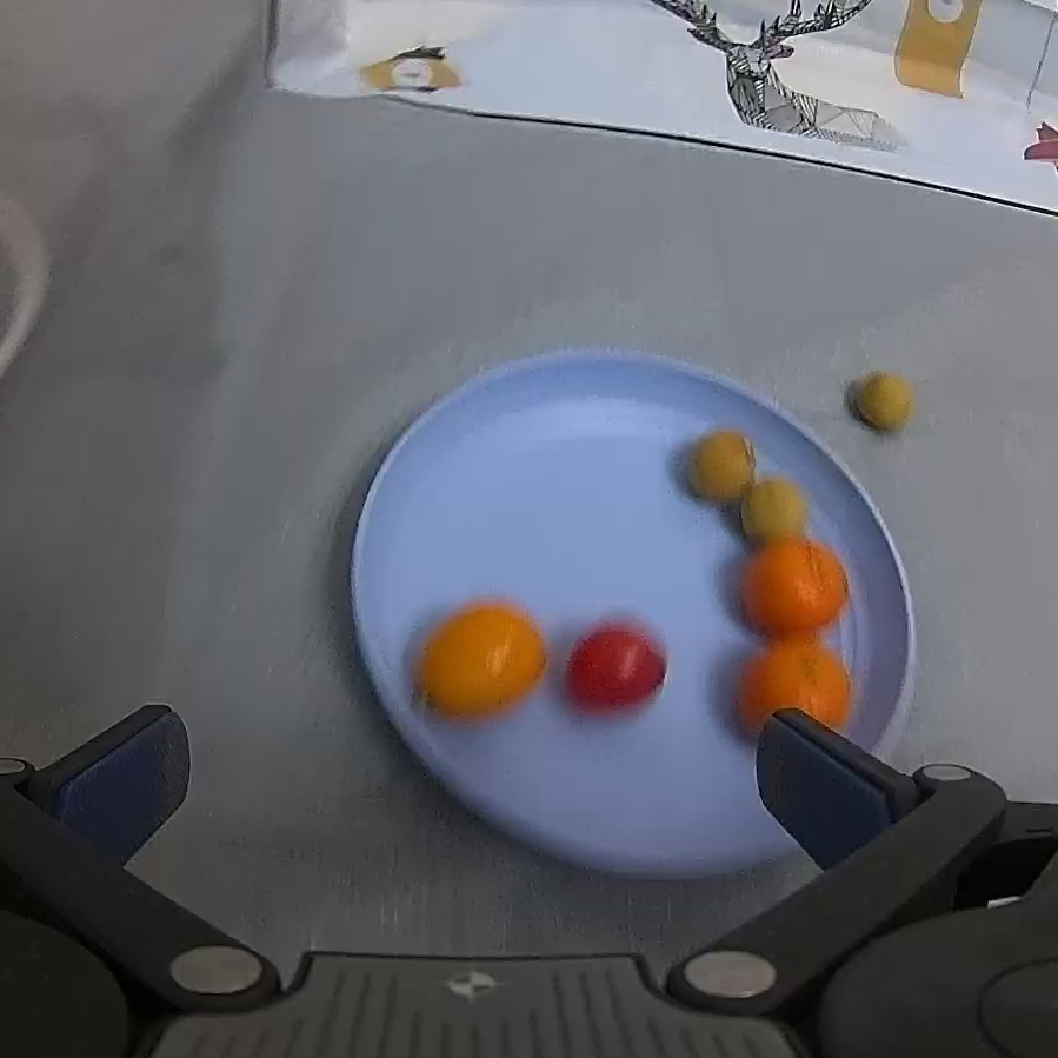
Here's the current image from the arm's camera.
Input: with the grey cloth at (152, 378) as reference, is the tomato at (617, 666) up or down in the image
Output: down
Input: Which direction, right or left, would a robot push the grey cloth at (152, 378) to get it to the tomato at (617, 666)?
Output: right
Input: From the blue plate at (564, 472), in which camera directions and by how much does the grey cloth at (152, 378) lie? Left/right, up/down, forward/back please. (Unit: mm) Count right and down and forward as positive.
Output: (-145, -32, -32)
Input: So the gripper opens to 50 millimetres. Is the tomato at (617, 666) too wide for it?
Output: no
